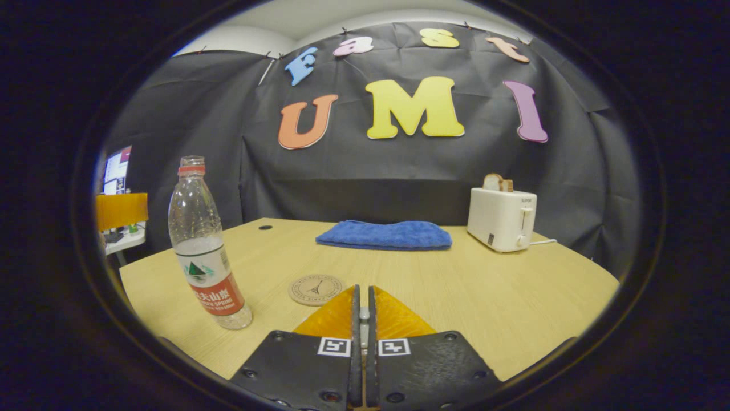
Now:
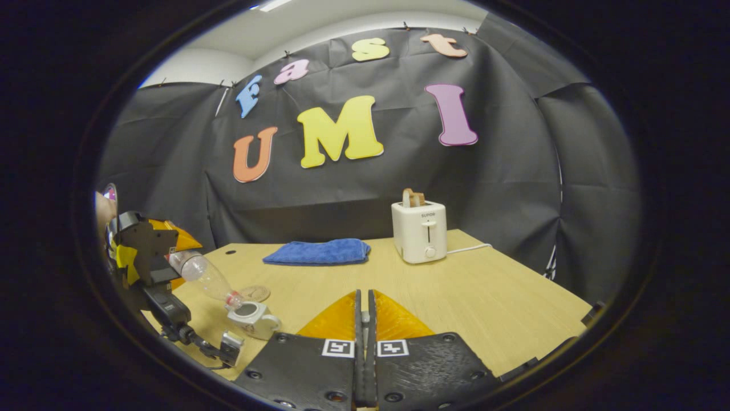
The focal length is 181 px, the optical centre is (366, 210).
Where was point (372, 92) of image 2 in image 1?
[449, 75]
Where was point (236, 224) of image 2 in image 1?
[272, 195]
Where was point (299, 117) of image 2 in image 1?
[367, 87]
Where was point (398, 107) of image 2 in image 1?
[476, 94]
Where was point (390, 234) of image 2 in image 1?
[461, 221]
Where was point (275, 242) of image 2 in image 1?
[322, 219]
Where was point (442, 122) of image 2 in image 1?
[520, 116]
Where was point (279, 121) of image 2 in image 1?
[340, 90]
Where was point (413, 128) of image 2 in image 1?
[494, 116]
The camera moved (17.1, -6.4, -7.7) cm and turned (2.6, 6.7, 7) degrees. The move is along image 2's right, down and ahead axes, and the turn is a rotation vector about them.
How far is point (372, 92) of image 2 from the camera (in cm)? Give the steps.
In image 1: (449, 75)
Lens distortion: too large to triangulate
Depth ≈ 59.9 cm
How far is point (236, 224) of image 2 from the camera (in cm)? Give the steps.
In image 1: (272, 195)
Lens distortion: too large to triangulate
Depth ≈ 79.3 cm
